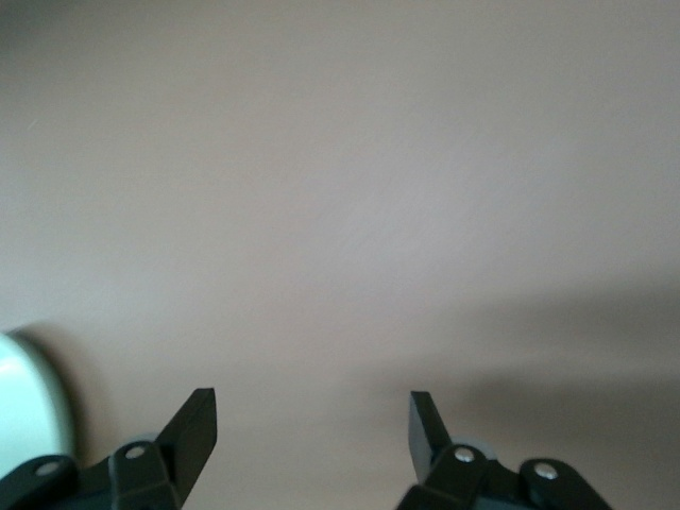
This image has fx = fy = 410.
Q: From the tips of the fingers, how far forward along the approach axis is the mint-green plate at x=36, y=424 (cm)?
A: 19.9
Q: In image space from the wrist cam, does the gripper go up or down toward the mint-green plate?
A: down
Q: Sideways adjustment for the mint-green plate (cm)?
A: 26.7 to the left
